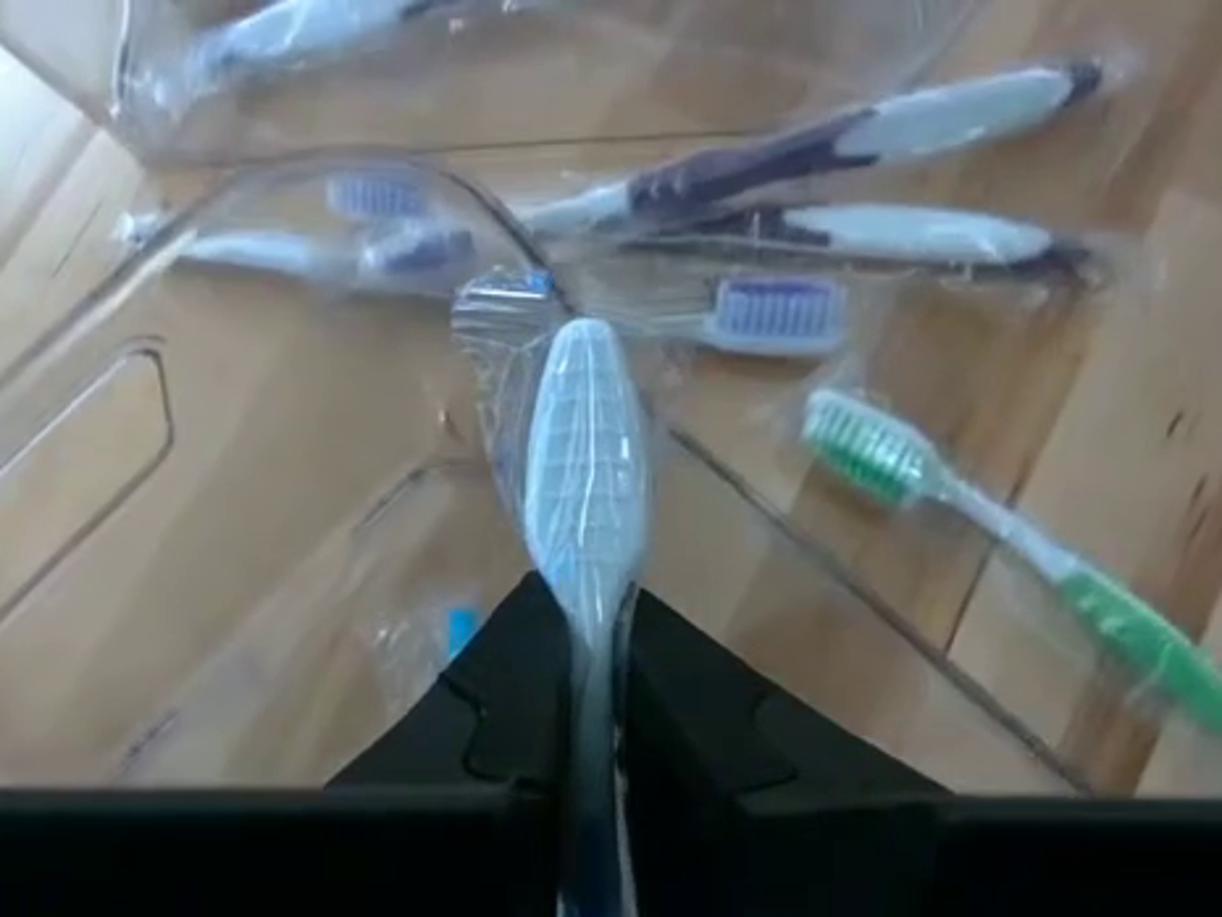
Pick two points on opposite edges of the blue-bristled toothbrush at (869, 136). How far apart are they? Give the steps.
Actual span ≈ 14.7 cm
Endpoints: (528, 223), (1102, 78)
Span in pixels = √((1102 - 528)² + (223 - 78)²) = 592 px
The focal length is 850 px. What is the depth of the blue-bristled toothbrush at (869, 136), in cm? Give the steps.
Depth = focal length × actual span / span in pixels = 850 × 14.7 / 592 = 21.1 cm
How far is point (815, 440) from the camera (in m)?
0.191
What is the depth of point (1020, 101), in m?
0.202
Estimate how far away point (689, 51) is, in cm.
22.9
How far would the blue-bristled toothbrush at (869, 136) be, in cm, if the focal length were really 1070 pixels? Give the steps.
Depth = focal length × actual span / span in pixels = 1070 × 14.7 / 592 = 26.6 cm
